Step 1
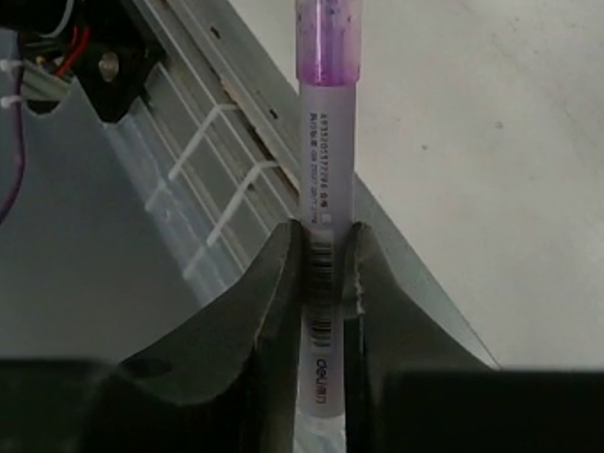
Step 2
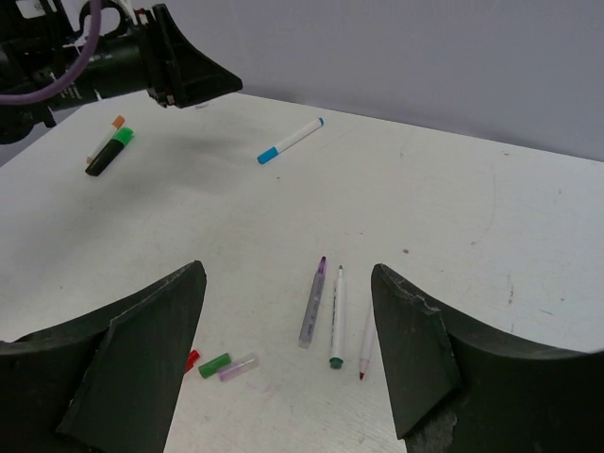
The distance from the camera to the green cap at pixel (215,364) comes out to 35.9 cm.
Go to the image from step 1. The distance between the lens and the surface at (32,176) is 54.5 cm.
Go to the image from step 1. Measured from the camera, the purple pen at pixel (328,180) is 13.5 cm away.
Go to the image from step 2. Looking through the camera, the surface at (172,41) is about 36.2 cm away.
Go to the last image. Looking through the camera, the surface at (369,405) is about 32.2 cm away.
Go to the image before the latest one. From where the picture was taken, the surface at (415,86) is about 30.8 cm away.
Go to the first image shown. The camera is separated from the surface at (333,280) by 14.2 cm.
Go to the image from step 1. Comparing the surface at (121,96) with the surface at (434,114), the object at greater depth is the surface at (121,96).
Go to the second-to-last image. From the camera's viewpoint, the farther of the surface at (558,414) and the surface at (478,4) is the surface at (478,4).
